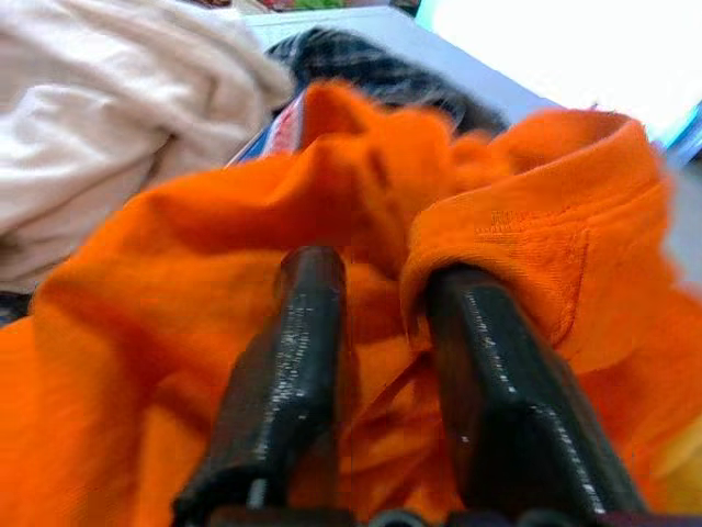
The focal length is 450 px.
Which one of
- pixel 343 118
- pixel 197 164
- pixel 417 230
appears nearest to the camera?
pixel 417 230

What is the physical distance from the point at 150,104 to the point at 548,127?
0.141 m

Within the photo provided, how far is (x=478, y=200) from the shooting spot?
0.091 meters

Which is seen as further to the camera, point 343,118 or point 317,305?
point 343,118

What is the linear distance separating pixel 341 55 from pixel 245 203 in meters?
0.240

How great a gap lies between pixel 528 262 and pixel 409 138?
0.154ft

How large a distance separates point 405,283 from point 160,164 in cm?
13.7

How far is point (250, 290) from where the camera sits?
0.337 feet

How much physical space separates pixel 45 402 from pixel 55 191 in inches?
4.13

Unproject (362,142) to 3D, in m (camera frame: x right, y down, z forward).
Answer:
(0.003, -0.030, 0.114)

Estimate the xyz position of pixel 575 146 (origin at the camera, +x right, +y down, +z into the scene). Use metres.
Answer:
(0.061, -0.030, 0.119)

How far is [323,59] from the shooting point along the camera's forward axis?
0.987 feet

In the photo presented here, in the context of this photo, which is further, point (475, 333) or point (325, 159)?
point (325, 159)

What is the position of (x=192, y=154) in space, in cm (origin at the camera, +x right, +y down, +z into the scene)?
(-6.5, -4.3, 18.4)

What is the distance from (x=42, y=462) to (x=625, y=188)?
0.127 meters

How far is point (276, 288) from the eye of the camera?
98mm

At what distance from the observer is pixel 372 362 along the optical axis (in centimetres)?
9.6

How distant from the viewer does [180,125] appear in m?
0.175

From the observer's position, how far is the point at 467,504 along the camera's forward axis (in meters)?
0.069

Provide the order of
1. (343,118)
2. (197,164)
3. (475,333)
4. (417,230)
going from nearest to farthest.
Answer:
(475,333) → (417,230) → (343,118) → (197,164)

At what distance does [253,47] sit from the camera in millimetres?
205

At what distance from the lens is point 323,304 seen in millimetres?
72
